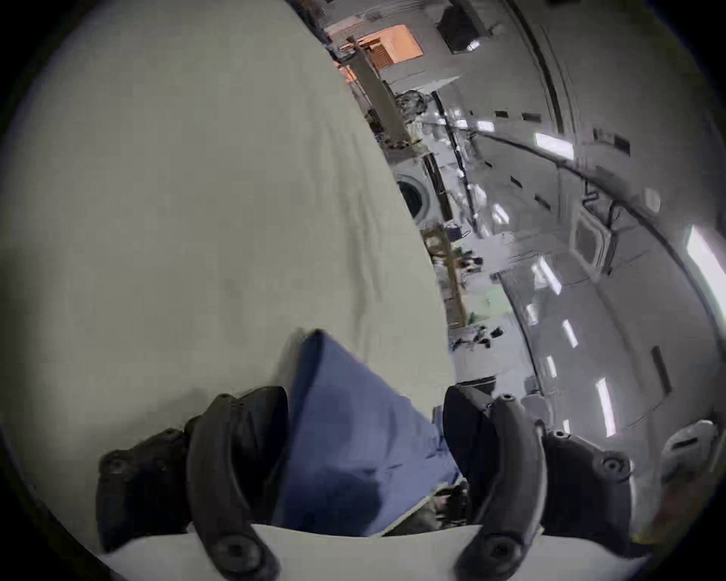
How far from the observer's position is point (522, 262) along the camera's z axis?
6329 millimetres

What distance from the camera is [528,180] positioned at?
6.180 m

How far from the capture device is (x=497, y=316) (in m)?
4.833

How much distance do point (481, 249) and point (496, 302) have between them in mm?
2228

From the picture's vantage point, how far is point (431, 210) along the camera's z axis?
5.120 feet

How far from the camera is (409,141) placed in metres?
1.281

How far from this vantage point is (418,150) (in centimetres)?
131.5

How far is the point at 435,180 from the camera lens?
54.44 inches

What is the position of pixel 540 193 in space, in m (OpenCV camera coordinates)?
(6.669, -3.672, 5.779)

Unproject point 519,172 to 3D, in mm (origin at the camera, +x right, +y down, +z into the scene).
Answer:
(6399, -4878, 6438)

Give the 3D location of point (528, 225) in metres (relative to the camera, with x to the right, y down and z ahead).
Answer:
(5.866, -2.334, 5.998)

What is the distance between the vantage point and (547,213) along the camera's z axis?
19.183 ft

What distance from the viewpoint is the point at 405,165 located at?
134.1cm
